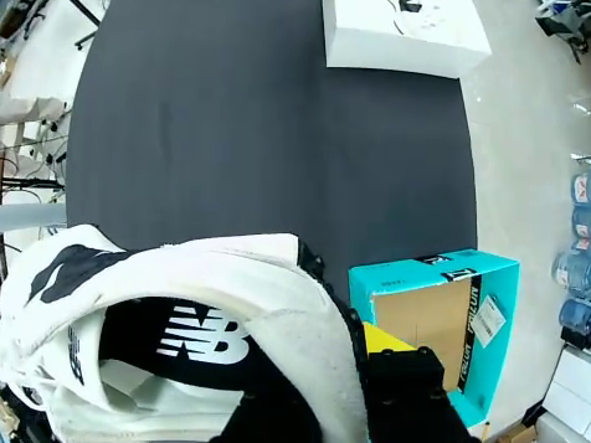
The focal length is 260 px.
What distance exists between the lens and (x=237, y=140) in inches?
18.35

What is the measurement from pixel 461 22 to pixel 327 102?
0.317 meters

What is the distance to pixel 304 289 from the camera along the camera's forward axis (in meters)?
0.084

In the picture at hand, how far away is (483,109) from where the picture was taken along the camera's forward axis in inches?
47.55

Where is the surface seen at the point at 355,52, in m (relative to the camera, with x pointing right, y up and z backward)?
(0.093, 0.304, -0.388)

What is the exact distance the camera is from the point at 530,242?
4.122ft

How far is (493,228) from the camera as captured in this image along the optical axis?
4.111 ft

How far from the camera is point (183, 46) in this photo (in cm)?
45.3

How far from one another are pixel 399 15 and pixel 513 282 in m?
0.624

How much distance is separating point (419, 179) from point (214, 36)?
54.4cm

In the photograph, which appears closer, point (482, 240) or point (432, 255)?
point (432, 255)

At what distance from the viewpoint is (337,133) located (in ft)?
1.524

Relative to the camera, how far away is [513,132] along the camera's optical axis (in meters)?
1.211

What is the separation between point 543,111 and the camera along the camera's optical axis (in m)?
1.190

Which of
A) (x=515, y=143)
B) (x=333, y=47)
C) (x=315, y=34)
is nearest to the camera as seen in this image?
(x=333, y=47)

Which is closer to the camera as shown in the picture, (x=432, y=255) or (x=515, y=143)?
(x=432, y=255)

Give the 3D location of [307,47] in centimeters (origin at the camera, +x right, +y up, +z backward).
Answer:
(0.7, 35.7, -45.3)

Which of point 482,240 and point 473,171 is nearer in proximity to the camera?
point 473,171

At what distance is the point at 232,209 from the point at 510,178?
167.5 centimetres

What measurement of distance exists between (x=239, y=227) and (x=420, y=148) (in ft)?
1.263

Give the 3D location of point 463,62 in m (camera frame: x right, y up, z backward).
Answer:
(0.312, 0.324, -0.365)

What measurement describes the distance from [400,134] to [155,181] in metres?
0.496

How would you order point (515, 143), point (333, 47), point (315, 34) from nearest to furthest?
point (333, 47), point (315, 34), point (515, 143)
